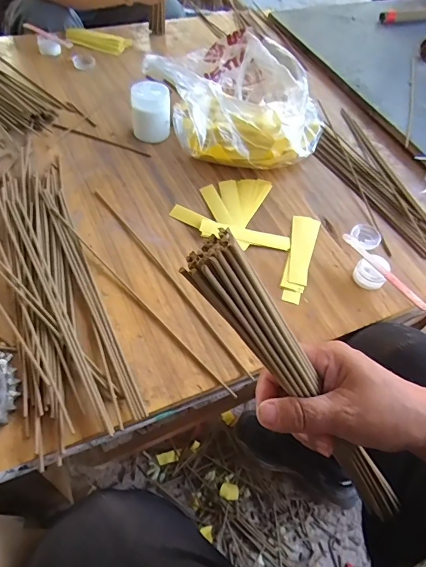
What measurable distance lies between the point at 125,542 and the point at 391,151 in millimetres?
615

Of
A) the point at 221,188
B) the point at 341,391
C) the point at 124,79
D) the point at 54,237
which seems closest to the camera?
the point at 341,391

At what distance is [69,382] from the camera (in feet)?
1.193

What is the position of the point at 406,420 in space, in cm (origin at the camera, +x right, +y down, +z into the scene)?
(11.9, 8.4, 23.9)

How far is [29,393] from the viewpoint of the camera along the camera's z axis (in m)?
0.357

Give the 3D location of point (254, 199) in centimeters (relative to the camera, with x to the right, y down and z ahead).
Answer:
(5.6, -11.4, 52.7)

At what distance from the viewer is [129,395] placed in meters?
0.367

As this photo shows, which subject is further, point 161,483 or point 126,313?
point 161,483

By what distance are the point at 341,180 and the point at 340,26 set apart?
1.720ft

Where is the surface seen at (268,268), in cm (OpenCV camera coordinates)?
(6.6, -1.8, 46.6)

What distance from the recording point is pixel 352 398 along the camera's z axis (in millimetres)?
241

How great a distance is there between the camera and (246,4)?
193.9cm

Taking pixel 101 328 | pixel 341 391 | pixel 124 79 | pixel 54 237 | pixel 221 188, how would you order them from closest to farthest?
1. pixel 341 391
2. pixel 101 328
3. pixel 54 237
4. pixel 221 188
5. pixel 124 79

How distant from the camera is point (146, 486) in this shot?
0.710 metres

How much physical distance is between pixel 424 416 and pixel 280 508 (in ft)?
1.846

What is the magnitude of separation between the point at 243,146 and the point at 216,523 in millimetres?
624

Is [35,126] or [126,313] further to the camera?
[35,126]

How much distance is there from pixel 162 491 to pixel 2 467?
0.443 metres

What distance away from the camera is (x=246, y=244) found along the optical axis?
0.486 meters

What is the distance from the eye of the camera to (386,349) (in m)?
0.387

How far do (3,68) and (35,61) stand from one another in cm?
6.2

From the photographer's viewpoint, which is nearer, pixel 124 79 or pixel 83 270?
pixel 83 270

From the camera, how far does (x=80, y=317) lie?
40.5 cm
